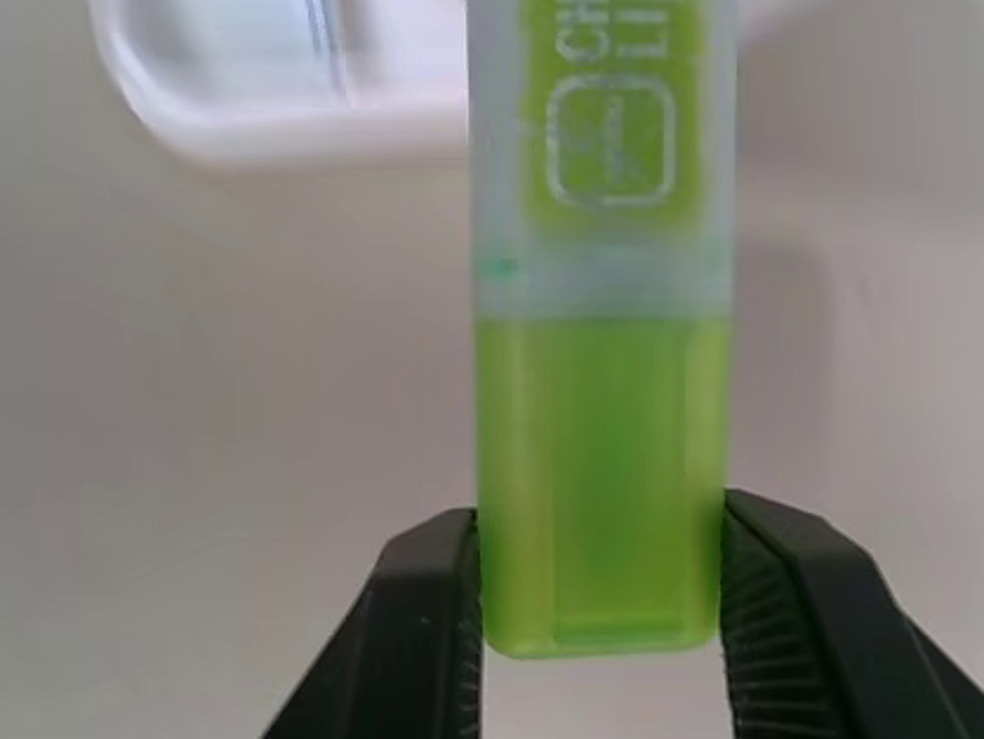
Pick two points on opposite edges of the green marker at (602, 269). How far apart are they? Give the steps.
Real size ~ 2.4 cm
Edge pixels: (476, 269), (730, 269)
Apparent size = 730 - 476 = 254 px
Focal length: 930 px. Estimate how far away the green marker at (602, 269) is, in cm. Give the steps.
Depth = focal length * real size / apparent size = 930 * 2.4 / 254 = 8.8 cm
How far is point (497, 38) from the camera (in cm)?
8.4
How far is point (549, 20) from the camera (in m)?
0.083
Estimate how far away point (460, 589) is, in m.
0.077
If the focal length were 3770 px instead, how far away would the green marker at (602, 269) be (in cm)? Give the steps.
Depth = focal length * real size / apparent size = 3770 * 2.4 / 254 = 35.6 cm
